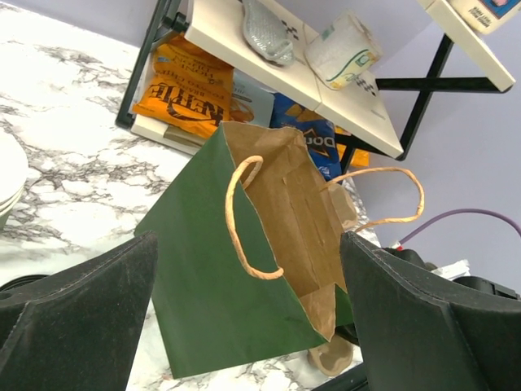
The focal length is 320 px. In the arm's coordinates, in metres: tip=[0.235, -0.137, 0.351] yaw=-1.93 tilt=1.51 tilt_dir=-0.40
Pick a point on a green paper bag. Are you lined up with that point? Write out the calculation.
Green paper bag: pixel (225, 317)
Where the gripper would land if lowered straight down: (89, 351)
Error right in the picture: about 0.088 m
Error up in the picture: about 0.018 m
Picture right, in the arm's axes = (cos(yaw), sin(yaw)) = (cos(-1.93), sin(-1.93)) = (-0.352, -0.936)
Picture up, in the arm's axes = (-sin(yaw), cos(yaw)) = (0.936, -0.352)
Move = error right * picture right + error up * picture up = 0.088 * (-0.352, -0.936) + 0.018 * (0.936, -0.352) = (-0.014, -0.089) m
New position = tip + move = (0.235, -0.137) + (-0.014, -0.089) = (0.221, -0.226) m
Length of the move = sqrt((-0.014)^2 + (-0.089)^2) = 0.090 m
Lined up (within 0.02 m)? 0.090 >= 0.02, so no
